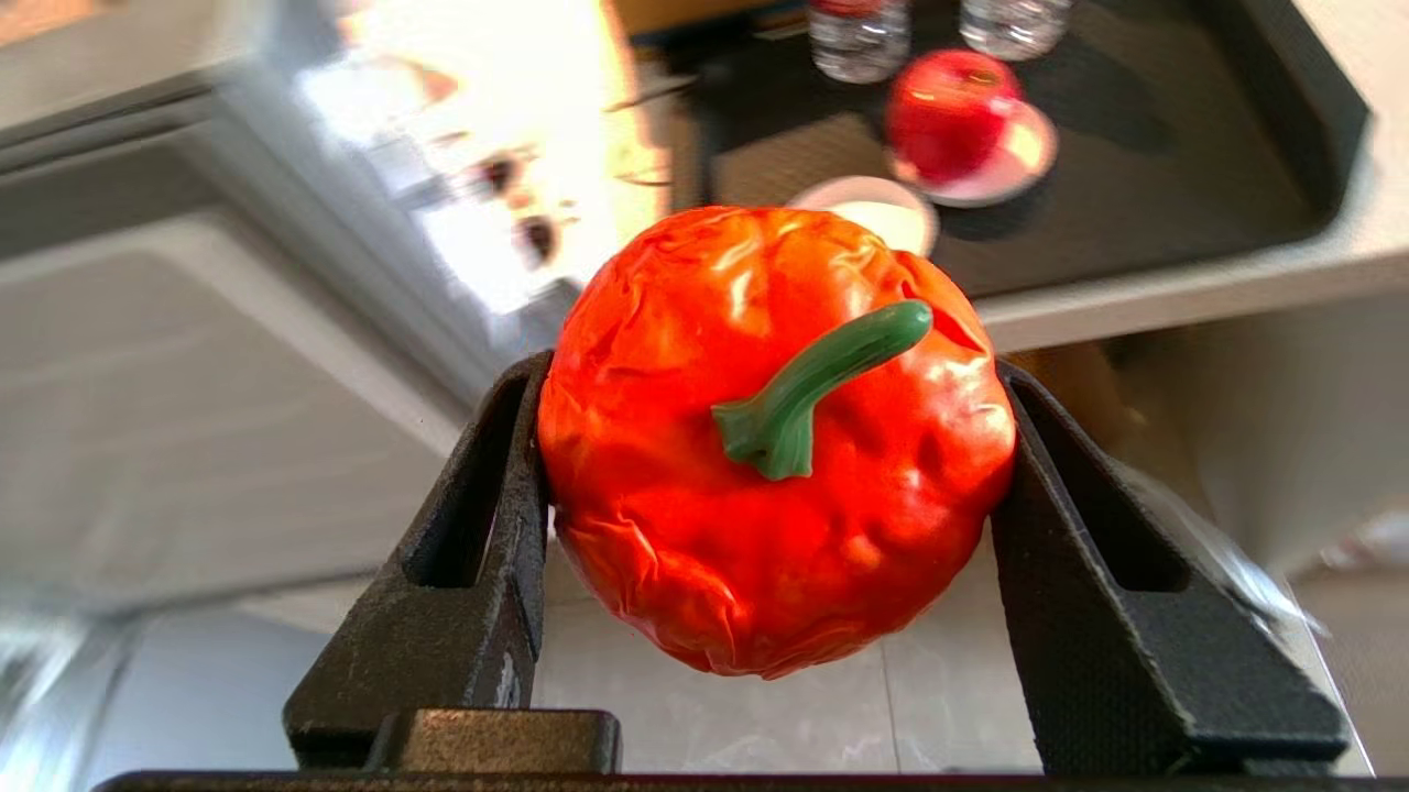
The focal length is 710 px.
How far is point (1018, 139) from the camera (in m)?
0.471
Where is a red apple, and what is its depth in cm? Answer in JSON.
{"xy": [956, 95], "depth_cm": 44.4}
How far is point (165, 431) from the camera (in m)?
0.322
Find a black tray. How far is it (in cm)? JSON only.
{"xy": [1195, 95], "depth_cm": 50.2}
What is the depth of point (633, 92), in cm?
71.8
